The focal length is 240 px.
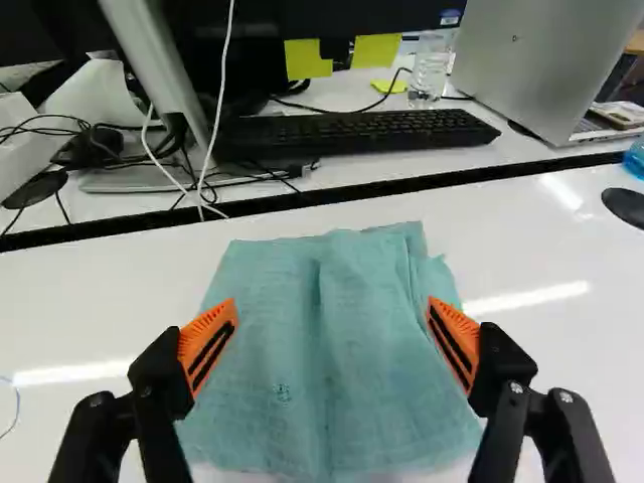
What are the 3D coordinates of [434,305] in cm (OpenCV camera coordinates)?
(7.2, 3.8, 16.7)

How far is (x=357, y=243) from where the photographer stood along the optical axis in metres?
0.23

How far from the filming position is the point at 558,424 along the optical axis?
0.09 metres

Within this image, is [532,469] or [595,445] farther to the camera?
[532,469]

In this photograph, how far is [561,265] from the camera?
0.25m

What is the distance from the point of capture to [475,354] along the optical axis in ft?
0.39

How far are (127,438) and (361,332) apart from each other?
0.467 feet

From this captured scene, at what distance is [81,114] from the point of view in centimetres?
38.4

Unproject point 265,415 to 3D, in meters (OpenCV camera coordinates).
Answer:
(-0.042, 0.106, 0.153)

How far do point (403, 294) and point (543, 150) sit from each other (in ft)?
1.29

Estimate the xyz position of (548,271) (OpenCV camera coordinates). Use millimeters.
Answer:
(227, 22, 246)

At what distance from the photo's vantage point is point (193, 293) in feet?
0.77

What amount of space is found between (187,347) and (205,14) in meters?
0.38

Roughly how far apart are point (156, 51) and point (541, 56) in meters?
0.53

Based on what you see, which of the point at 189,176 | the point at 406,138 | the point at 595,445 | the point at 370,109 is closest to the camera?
the point at 595,445

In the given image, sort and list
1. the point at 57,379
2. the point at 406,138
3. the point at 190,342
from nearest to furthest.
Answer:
the point at 190,342 < the point at 57,379 < the point at 406,138

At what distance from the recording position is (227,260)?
24.0 cm

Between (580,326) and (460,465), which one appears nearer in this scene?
(460,465)

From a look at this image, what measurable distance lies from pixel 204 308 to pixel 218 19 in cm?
34.6

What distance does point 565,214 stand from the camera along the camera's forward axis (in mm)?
299

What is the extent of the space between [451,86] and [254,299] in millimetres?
651

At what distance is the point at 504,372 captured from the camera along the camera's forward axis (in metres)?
0.10

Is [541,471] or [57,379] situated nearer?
[541,471]
